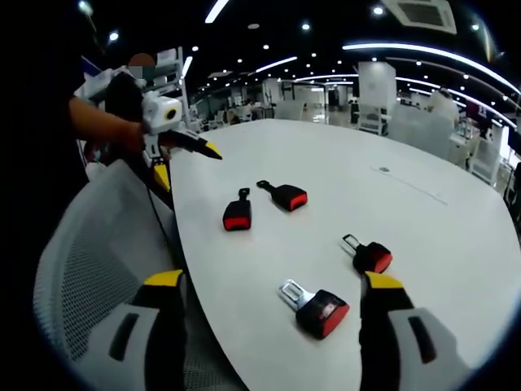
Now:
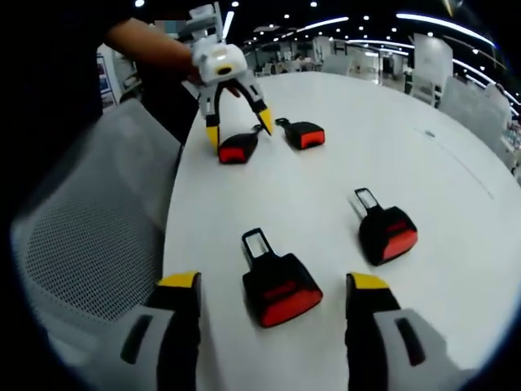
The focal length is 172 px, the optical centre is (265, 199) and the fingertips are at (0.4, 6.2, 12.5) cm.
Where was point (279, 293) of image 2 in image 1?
[326, 313]
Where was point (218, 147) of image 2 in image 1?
[223, 217]
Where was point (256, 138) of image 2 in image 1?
[249, 204]
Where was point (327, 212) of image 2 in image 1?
[327, 257]
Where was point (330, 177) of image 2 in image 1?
[320, 231]
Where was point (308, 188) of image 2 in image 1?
[308, 242]
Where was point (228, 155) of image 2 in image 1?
[233, 223]
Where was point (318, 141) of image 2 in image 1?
[303, 202]
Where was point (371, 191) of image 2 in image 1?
[354, 235]
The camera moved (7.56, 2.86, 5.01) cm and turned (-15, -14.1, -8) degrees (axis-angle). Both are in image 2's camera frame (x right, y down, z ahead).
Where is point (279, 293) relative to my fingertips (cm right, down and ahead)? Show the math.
Same point in image 1: (326, 313)
Lens distortion: too large to triangulate
Depth ≈ 10.2 cm
Right of the camera ≈ 0.9 cm
Down from the camera ≈ 6.3 cm
From the fingertips = (right, down, depth) - fingertips = (0.9, 6.3, 10.2) - (0.4, 6.2, 12.5) = (0.5, 0.1, -2.3) cm
If I closed now, would that point be between the fingertips? yes
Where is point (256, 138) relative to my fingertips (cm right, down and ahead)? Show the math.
Same point in image 1: (249, 204)
Lens distortion: small
Without the rotation = (249, 204) rotated by (15, 14.1, 8) degrees = (295, 159)
Shift in x = 295 - 256 = 39 px
Pixels from centre = 295 - 265 = 30 px
Depth = (focal length * move right - pixels from centre * move ahead) / shift = (172 * 7.56 - 30 * 5.01) / 39 = (1300.32 - 150.3) / 39 = 1150.02 / 39 = 29.5 cm
Right of the camera ≈ -1.6 cm
Down from the camera ≈ -10.9 cm
From the fingertips = (right, down, depth) - fingertips = (-1.6, -10.9, 29.5) - (0.4, 6.2, 12.5) = (-2.0, -17.1, 17.0) cm
If I closed now, would that point be between the fingertips? no
